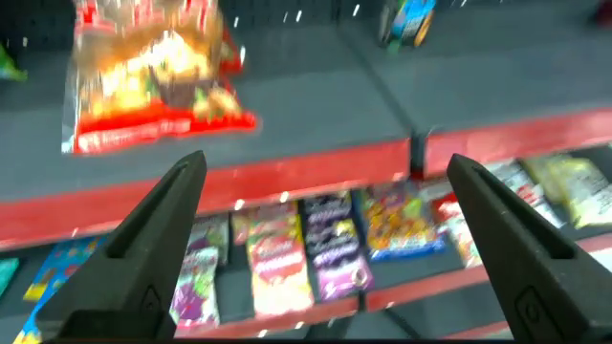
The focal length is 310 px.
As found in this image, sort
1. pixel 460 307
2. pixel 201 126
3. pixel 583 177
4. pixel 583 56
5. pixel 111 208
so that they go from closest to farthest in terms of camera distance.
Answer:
pixel 111 208, pixel 201 126, pixel 583 56, pixel 583 177, pixel 460 307

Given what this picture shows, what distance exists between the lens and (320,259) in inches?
25.84

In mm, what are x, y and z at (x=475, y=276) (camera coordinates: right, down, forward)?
(362, 206, 675)

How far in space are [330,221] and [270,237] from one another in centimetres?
14.4

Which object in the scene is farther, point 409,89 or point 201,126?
point 409,89

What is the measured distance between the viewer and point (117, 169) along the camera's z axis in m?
0.289

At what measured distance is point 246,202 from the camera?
0.998ft

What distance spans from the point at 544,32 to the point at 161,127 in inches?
22.17

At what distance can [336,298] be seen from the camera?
0.613 m

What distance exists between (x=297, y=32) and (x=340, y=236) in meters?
0.419

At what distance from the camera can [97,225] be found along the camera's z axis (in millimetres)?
285

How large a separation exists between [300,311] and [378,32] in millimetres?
512

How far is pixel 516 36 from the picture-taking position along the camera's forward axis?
0.468 metres

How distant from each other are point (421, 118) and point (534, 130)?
0.397ft

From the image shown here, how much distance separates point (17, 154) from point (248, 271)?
441mm

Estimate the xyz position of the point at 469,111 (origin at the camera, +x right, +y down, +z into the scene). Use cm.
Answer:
(17.8, -7.6, 34.1)

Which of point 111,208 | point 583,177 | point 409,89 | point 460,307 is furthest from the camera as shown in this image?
point 460,307

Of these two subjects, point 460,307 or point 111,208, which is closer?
point 111,208

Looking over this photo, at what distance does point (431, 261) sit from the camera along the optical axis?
0.668 metres

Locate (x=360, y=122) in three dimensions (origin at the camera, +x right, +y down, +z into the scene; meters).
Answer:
(0.057, -0.061, 0.332)

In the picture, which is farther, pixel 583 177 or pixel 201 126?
pixel 583 177

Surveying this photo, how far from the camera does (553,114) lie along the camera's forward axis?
1.105 feet

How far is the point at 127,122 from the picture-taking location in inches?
11.89
